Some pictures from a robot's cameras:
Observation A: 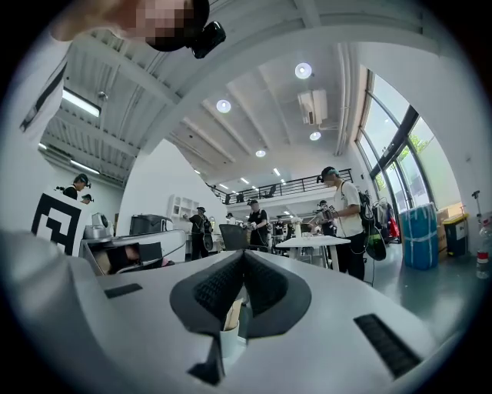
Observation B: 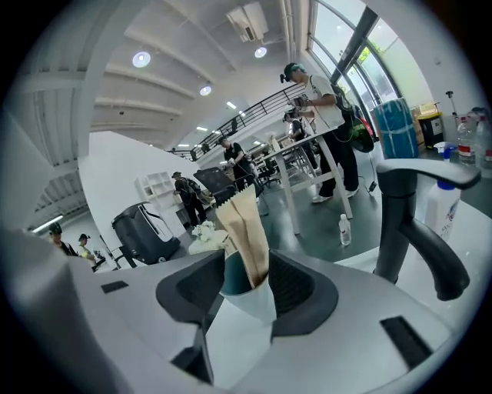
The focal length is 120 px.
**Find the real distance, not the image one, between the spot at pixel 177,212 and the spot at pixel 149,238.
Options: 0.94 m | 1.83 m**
1.83 m

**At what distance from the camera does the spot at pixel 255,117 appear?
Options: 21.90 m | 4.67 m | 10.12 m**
4.67 m

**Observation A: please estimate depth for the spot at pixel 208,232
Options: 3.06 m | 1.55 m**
3.06 m

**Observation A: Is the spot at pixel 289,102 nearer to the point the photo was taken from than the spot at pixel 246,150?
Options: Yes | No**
Yes

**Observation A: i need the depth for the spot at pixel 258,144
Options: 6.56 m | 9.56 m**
6.56 m

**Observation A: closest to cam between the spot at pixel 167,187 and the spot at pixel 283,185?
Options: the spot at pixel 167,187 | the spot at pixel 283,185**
the spot at pixel 167,187

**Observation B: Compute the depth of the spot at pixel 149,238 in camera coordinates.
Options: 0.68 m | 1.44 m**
1.44 m

